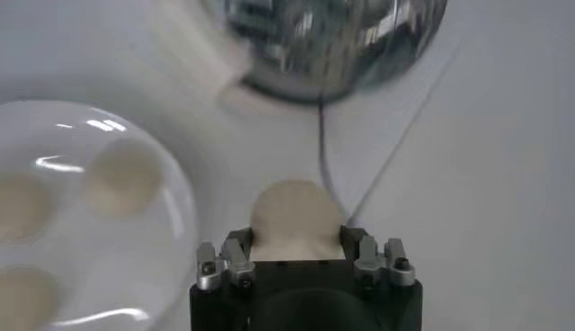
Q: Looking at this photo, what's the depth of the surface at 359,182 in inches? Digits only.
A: 22
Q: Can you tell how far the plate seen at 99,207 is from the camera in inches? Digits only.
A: 15
